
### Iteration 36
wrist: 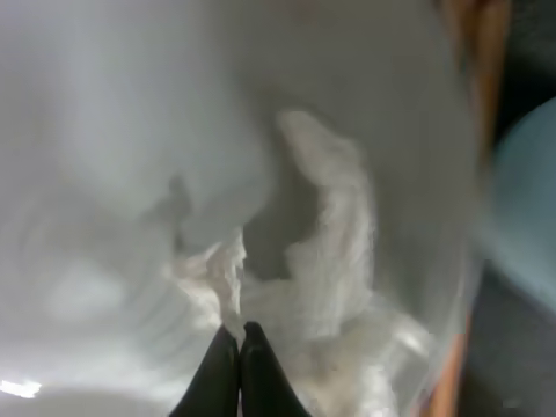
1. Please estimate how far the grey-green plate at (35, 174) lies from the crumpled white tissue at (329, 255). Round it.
8 cm
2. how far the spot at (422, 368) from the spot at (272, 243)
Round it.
7 cm
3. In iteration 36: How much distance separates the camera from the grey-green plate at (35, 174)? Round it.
9 cm

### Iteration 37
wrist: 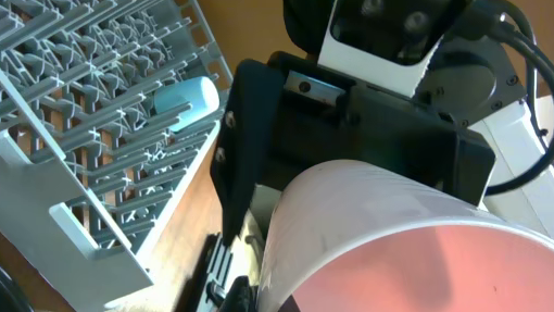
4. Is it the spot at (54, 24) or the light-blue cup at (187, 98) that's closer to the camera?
the spot at (54, 24)
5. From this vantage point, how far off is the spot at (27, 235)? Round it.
30 cm
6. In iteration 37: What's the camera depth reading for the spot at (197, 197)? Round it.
64 cm
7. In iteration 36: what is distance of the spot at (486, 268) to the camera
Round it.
12 cm
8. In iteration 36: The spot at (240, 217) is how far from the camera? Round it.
10 cm
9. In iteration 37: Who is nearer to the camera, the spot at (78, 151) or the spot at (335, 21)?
the spot at (335, 21)
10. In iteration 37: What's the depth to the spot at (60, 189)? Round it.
28 cm
